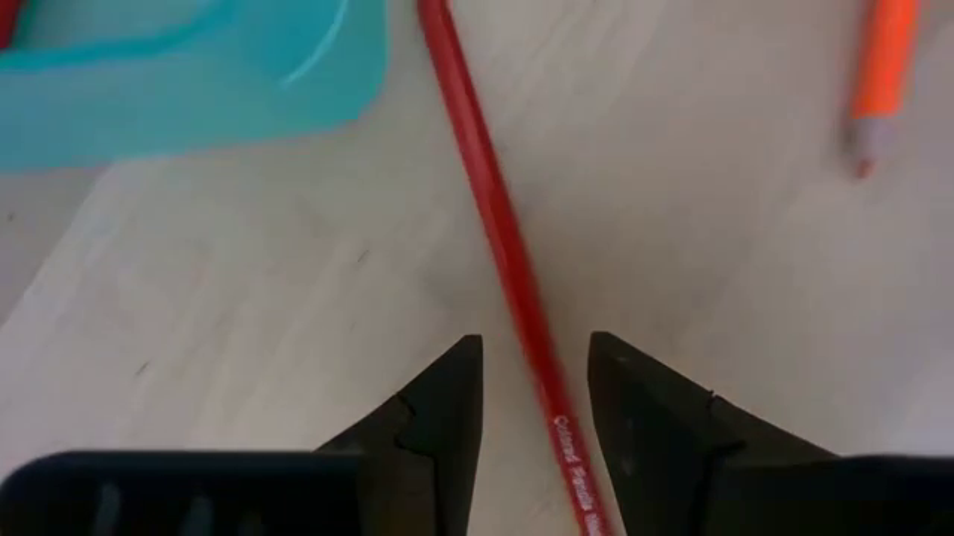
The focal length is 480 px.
Cutting a strip off one side of this photo to lose the orange pencil @ (892, 23) but keep the red pencil @ (501, 228), which side should I cut, right or left?
A. left
B. right
-> B.
Would the orange pencil @ (892, 23) be cut away before the middle if you cropped the photo bit by bit from its left side?
A. yes
B. no
-> B.
